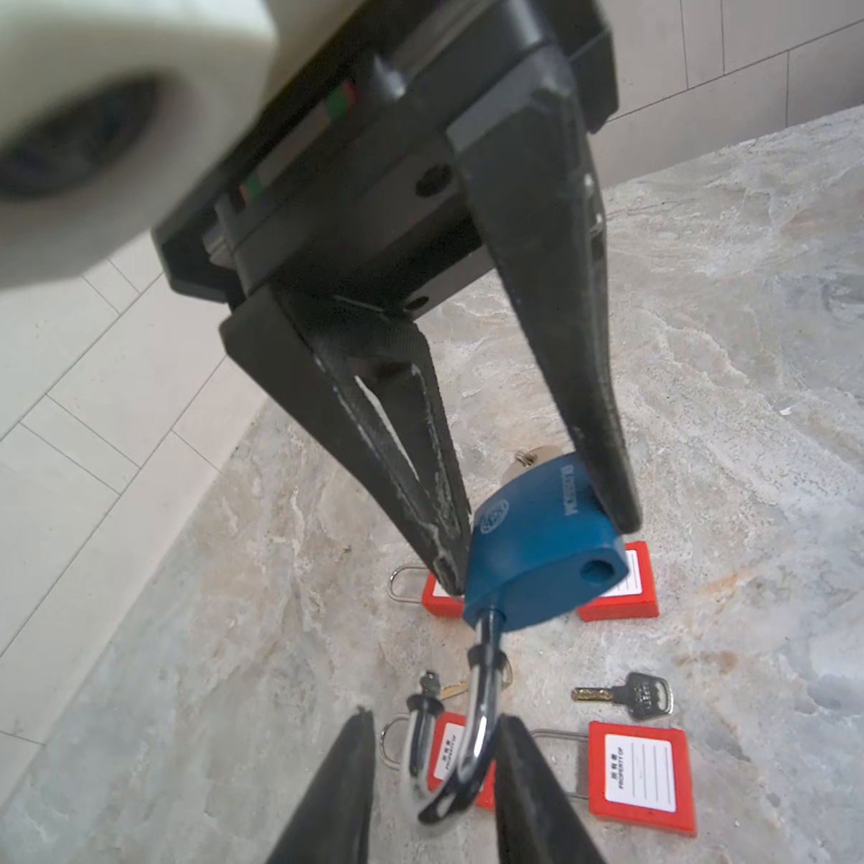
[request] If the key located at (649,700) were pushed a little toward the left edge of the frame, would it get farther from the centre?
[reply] no
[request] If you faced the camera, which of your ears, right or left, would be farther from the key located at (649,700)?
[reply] right
